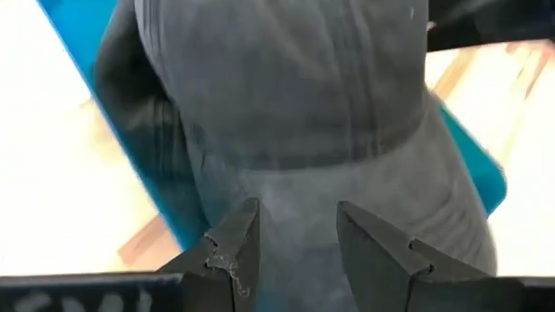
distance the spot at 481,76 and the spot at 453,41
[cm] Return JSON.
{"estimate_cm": 22.5}
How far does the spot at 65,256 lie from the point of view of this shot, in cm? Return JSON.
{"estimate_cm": 16.5}
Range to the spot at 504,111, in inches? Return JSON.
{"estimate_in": 13.0}
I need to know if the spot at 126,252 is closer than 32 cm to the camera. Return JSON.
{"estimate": true}
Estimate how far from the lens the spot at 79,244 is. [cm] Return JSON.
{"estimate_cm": 16.9}
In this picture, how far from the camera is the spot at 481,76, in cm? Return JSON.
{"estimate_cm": 34.8}
